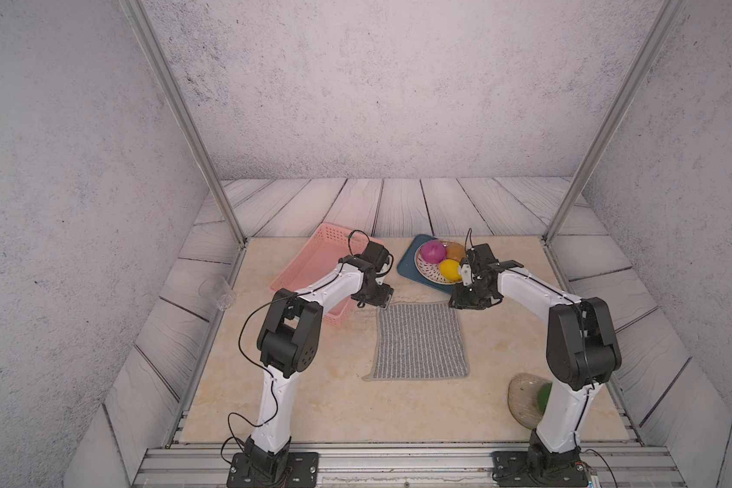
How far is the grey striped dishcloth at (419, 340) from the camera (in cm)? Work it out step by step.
Opposite edges: (375, 342), (463, 339)
True size ≈ 26.1 cm
Apparent size = √((463 - 375)² + (342 - 339)²) = 88 px
Focal length ≈ 330 px
Depth = focal length · true size / apparent size = 330 · 26.1 / 88 = 97.9 cm
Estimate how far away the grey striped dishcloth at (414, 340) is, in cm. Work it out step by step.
Opposite edges: (413, 302), (416, 379)
True size ≈ 23.8 cm
Apparent size = √((416 - 413)² + (379 - 302)²) = 77 px
Depth = focal length · true size / apparent size = 330 · 23.8 / 77 = 102.0 cm
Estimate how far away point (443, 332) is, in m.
0.974
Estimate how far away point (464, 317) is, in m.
1.020
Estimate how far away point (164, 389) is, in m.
0.833
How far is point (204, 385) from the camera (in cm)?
88.4
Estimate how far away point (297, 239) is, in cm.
125.0
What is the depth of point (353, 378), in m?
0.893
